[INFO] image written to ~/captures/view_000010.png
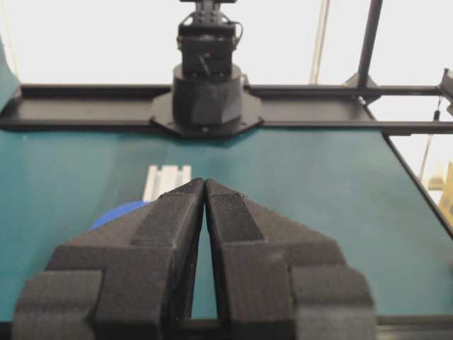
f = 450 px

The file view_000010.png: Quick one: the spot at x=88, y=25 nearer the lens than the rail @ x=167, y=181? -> No.
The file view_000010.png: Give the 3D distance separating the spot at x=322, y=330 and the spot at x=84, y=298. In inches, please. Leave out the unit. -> 1.6
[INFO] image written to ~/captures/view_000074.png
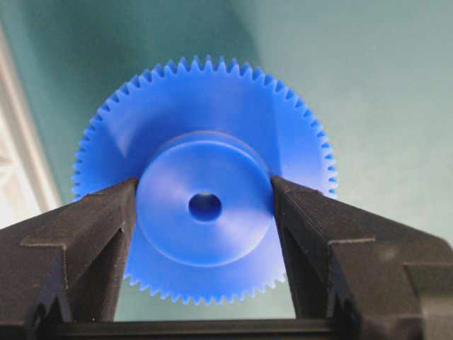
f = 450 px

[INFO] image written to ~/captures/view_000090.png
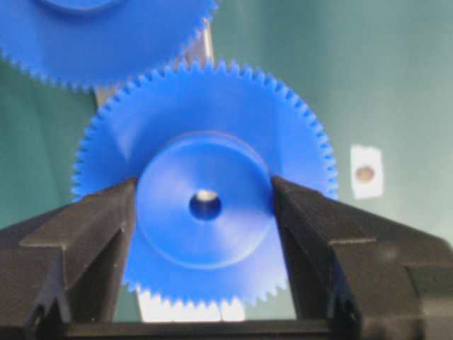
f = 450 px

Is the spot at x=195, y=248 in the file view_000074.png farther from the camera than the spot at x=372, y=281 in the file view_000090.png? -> Yes.
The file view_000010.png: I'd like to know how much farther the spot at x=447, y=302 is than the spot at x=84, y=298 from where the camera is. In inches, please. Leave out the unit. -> 15.9
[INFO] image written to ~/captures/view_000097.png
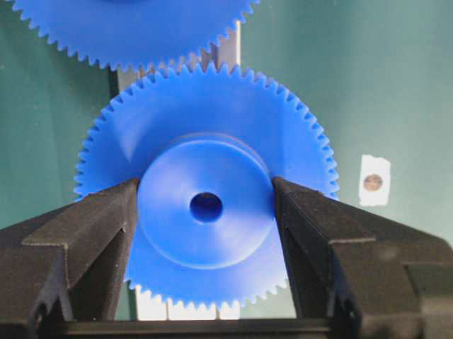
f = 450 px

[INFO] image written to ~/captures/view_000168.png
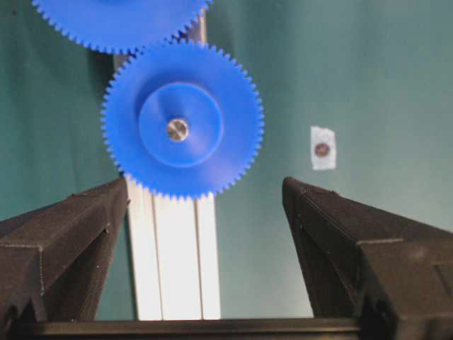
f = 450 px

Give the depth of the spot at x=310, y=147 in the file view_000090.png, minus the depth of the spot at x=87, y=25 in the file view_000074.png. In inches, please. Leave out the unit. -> -2.2
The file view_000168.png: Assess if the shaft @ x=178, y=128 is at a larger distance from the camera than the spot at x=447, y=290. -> Yes.
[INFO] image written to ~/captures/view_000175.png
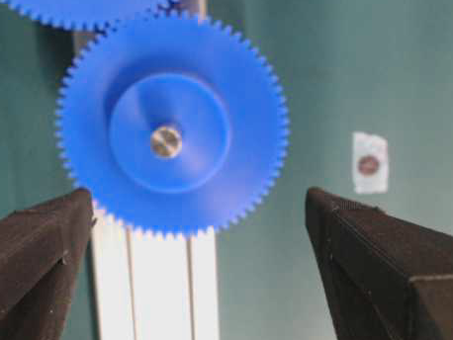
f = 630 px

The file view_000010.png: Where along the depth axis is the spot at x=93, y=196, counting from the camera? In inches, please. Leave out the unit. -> 25.2
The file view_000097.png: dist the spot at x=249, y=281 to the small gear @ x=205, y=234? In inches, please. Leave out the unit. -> 1.2
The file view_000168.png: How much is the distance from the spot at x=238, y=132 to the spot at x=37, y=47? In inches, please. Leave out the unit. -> 6.5
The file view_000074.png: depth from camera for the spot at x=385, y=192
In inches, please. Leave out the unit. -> 10.2
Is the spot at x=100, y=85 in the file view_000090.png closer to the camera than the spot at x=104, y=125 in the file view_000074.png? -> No.
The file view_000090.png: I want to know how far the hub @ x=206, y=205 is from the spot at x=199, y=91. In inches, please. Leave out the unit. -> 1.6
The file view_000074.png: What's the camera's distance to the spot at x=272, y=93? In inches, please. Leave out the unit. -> 6.4
